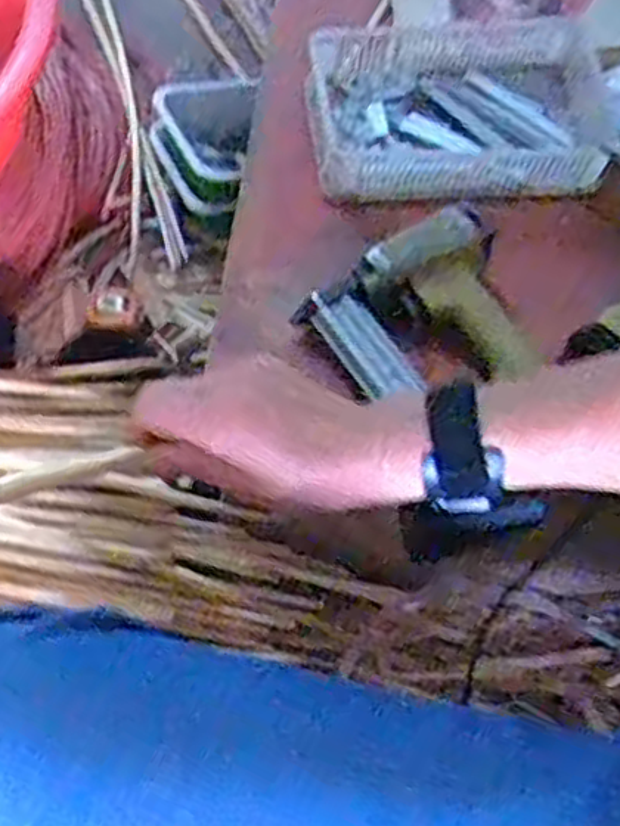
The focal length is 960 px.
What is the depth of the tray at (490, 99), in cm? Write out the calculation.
Edge pixels: (307, 120), (610, 108)
Physical span ~ 26.2 cm
Span in the image = sqrt((610 - 307)**2 + (120 - 108)**2) = 303 px
Distance from the camera = focal length * physical span / span in the image = 960 * 26.2 / 303 = 83.0 cm
